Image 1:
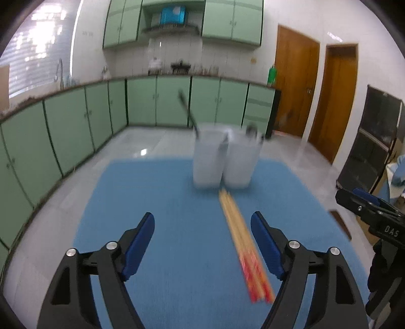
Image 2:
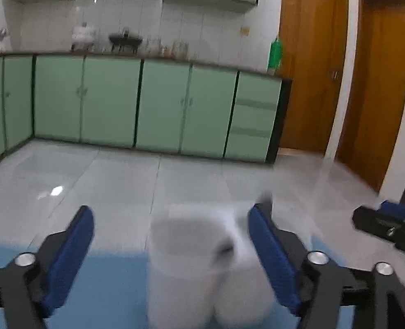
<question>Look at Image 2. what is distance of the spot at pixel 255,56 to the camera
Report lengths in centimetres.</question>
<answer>227 centimetres</answer>
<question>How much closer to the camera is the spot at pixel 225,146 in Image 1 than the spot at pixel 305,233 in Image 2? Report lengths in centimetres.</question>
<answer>102 centimetres</answer>
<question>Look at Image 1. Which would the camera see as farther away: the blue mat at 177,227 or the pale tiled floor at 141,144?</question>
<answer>the pale tiled floor</answer>
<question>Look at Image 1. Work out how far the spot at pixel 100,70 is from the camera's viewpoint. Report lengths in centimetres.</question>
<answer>160 centimetres</answer>
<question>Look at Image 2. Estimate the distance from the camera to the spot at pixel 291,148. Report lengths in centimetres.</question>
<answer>270 centimetres</answer>
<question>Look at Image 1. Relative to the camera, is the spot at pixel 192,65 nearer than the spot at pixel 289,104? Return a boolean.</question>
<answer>true</answer>
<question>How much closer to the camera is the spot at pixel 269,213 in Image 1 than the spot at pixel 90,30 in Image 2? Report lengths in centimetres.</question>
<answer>147 centimetres</answer>
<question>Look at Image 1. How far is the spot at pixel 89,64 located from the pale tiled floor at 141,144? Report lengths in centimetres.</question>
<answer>154 centimetres</answer>
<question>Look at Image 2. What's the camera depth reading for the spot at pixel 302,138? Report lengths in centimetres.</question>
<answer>267 centimetres</answer>
